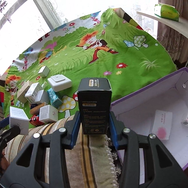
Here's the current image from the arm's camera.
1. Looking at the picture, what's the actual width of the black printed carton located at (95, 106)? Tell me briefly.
Something like 0.037 m.
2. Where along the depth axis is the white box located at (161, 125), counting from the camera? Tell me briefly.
0.190 m or so.
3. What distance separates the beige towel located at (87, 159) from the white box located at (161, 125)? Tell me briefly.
Roughly 0.224 m.
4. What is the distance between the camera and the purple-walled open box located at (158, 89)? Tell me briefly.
Looks like 0.223 m.
